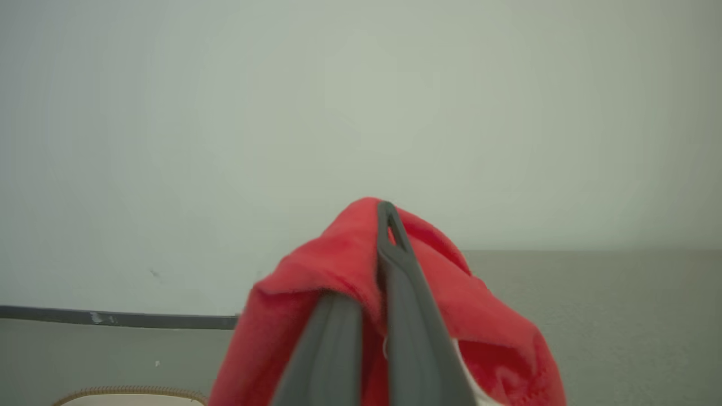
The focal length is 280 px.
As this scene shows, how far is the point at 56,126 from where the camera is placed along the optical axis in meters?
0.520

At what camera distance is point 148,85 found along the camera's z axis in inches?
19.61

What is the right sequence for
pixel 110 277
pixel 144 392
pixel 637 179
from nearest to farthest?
pixel 144 392 → pixel 637 179 → pixel 110 277

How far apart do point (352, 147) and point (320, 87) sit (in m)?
0.123

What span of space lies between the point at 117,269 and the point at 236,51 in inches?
23.16

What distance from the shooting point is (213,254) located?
64.4 cm

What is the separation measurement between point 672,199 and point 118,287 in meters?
1.312

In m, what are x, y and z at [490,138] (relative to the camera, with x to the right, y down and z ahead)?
(0.249, -0.122, 0.539)

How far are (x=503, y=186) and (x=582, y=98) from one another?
0.689 ft

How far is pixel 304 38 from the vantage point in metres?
0.473

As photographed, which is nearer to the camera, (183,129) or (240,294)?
(183,129)

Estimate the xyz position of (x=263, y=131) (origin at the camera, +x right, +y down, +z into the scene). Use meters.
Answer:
(-0.186, -0.136, 0.534)

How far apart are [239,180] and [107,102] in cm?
27.5

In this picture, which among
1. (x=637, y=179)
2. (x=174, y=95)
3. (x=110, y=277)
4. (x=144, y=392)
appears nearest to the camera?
(x=144, y=392)

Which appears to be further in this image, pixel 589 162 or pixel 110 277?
pixel 110 277

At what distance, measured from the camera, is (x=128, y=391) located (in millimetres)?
430

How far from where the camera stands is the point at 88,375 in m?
0.585

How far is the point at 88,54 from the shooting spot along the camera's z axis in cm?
47.5

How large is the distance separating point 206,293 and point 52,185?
40.0cm

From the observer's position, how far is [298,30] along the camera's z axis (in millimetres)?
468

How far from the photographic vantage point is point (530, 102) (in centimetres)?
51.1

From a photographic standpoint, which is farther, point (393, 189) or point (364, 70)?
point (393, 189)

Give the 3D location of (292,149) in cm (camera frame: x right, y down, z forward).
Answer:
(-13.4, -10.3, 54.9)
